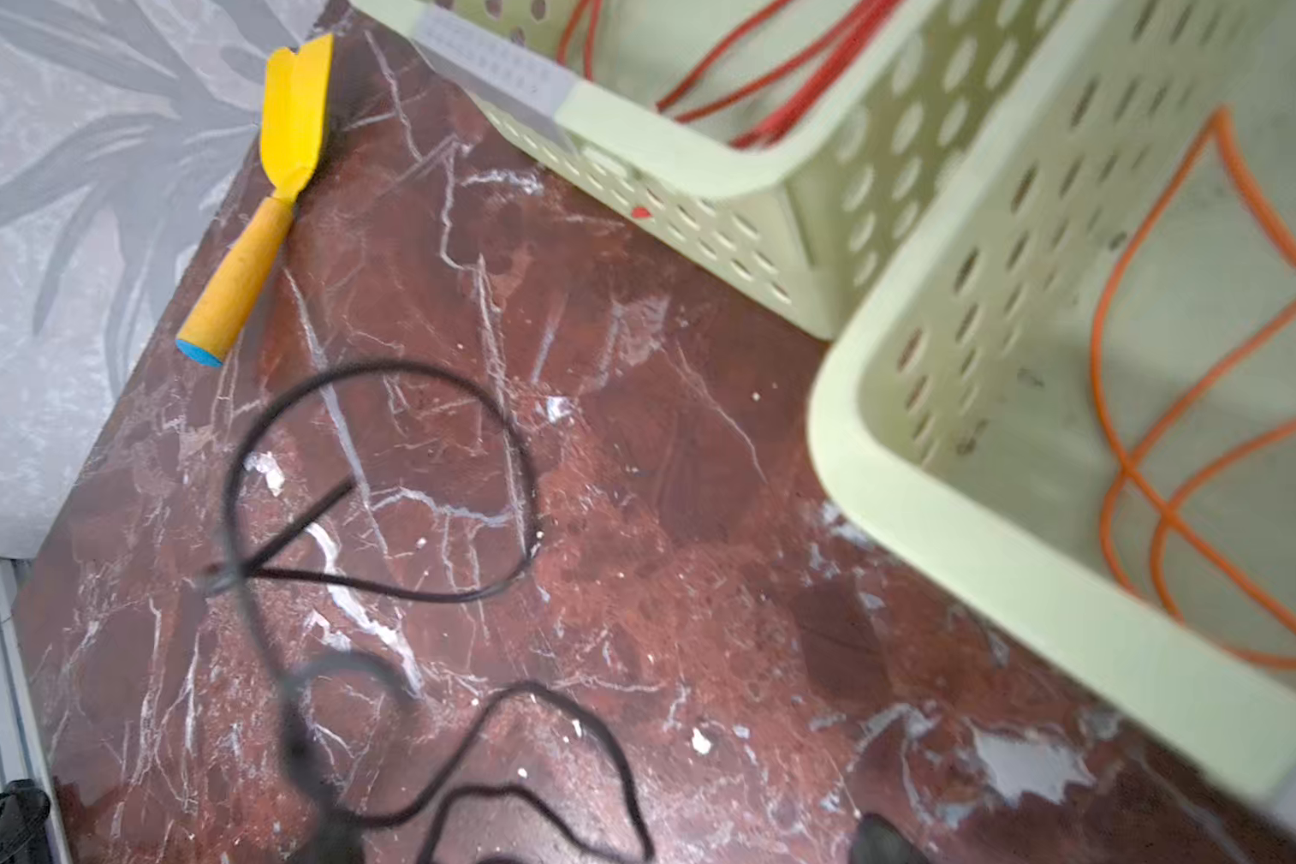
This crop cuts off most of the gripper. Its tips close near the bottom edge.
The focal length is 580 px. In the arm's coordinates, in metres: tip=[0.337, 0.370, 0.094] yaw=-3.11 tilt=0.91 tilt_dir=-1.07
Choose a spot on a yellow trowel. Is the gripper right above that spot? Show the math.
Yellow trowel: pixel (277, 169)
Where the gripper would land: (740, 783)
Offset right in the picture: about -0.262 m
Offset up in the picture: about 0.325 m
Picture right, in the arm's axes = (cos(yaw), sin(yaw)) = (cos(-3.11), sin(-3.11)) = (-1.000, -0.032)
Picture up, in the arm's axes = (-sin(yaw), cos(yaw)) = (0.032, -1.000)
Move = offset right * picture right + offset up * picture up = -0.262 * (-1.000, -0.032) + 0.325 * (0.032, -1.000) = (0.272, -0.317) m
Goal = tip + move = (0.337, 0.370) + (0.272, -0.317) = (0.609, 0.053) m
Length of the move = sqrt(0.272^2 + (-0.317)^2) = 0.418 m
Lined up (within 0.02 m)? 0.418 >= 0.02, so no
